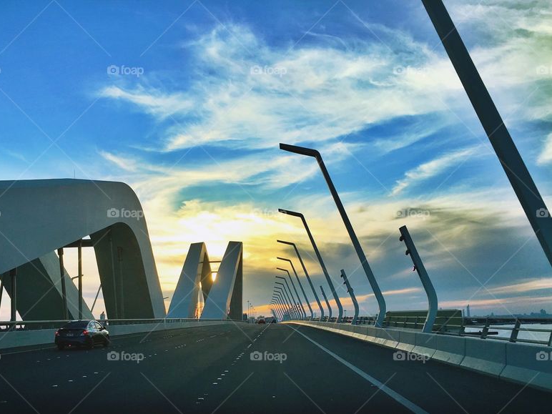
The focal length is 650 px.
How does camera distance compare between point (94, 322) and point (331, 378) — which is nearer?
point (331, 378)

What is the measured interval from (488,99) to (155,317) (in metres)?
59.7

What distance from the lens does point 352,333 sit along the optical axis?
4140 cm

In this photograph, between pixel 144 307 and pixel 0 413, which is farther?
pixel 144 307

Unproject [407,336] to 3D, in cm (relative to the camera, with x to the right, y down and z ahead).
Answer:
(483, 477, 2417)

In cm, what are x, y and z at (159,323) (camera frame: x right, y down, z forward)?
(-1110, 1113, 6182)

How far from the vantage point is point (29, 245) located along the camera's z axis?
39.5 m

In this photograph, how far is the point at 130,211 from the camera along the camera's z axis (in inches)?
2406

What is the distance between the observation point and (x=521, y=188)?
1300cm

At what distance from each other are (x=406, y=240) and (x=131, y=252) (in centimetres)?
4225

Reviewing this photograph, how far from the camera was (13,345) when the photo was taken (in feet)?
90.4

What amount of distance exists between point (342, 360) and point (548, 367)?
8.37m

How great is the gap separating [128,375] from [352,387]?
5297 millimetres

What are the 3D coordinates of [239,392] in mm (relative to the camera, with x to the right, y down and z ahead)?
(-613, 3138, 11017)

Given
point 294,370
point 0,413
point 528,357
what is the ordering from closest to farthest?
point 0,413
point 528,357
point 294,370

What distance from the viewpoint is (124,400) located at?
10013 mm

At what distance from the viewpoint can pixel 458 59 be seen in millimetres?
13680

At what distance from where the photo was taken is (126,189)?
6060cm

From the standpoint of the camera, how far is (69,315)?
59.3 meters

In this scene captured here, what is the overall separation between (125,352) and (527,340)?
14074 millimetres

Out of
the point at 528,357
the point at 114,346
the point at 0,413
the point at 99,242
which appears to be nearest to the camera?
the point at 0,413

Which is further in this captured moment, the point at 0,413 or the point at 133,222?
the point at 133,222

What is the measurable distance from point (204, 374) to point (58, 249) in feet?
117
